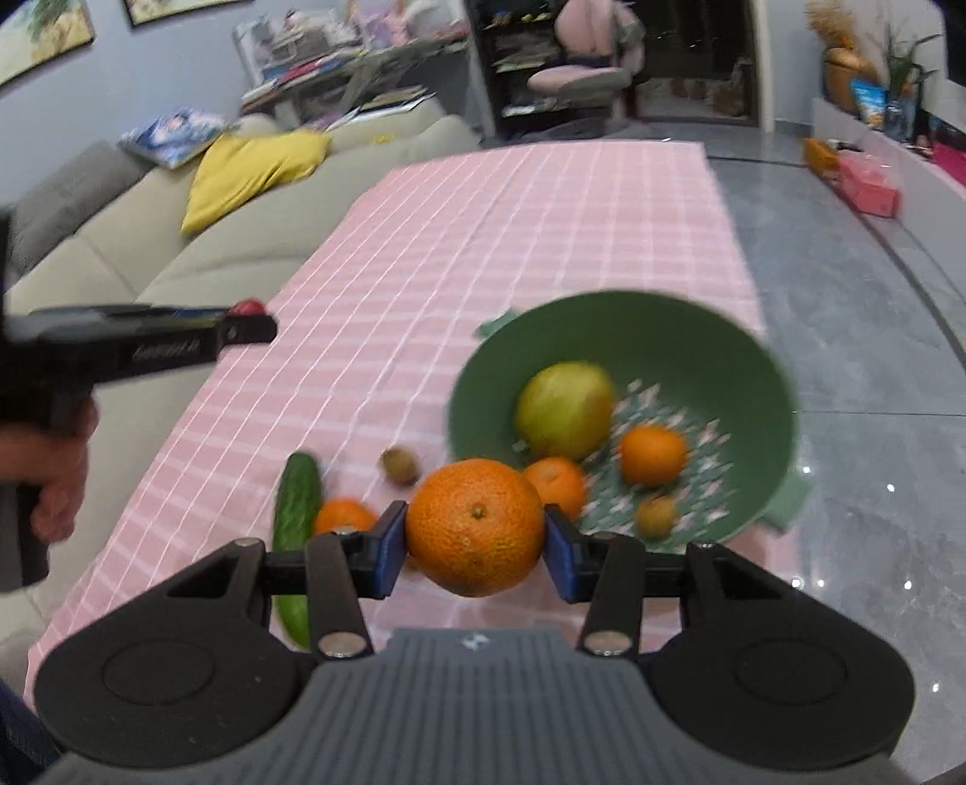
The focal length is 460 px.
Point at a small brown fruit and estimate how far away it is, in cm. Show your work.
Location: (400, 464)
Opposite edges: (394, 446), (407, 485)
Apparent size = √((407 - 394)² + (485 - 446)²) = 41 px
Real size ≈ 3.0 cm
Depth = focal length · real size / apparent size = 460 · 3.0 / 41 = 33.7 cm
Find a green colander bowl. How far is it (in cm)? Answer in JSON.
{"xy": [682, 366], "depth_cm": 30.2}
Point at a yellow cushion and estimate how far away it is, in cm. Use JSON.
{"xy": [239, 167], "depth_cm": 111.1}
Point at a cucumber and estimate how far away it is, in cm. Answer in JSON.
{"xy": [300, 486], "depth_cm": 31.3}
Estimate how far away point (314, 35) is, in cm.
150.0
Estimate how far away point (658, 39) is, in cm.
248.4
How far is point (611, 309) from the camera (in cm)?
30.3
